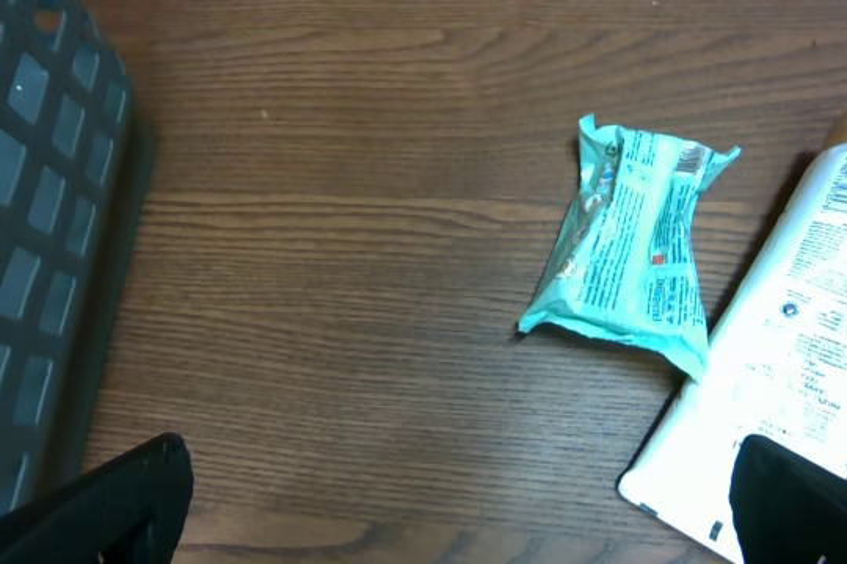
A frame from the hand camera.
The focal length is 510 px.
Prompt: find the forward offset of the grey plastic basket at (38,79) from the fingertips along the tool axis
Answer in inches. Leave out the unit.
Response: 6

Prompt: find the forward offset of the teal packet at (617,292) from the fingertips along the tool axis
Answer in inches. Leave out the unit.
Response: 5

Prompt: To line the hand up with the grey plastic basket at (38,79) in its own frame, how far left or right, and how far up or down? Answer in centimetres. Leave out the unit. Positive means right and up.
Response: [-16, 6]

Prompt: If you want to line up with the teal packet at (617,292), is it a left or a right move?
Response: right

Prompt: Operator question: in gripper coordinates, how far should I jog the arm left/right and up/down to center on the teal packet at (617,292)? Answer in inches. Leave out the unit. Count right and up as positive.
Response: [3, -1]

